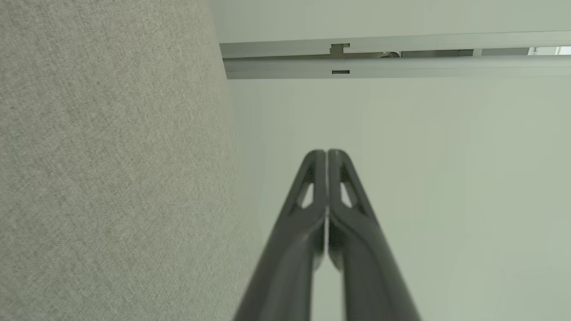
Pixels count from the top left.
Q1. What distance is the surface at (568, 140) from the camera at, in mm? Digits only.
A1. 703

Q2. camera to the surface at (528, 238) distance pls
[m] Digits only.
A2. 0.878

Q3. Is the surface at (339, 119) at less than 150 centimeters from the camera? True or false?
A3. true

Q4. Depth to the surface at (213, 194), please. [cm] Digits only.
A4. 36.0

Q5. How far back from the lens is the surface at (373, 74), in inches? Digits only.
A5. 27.2

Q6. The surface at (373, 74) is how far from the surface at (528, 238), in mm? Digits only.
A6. 611

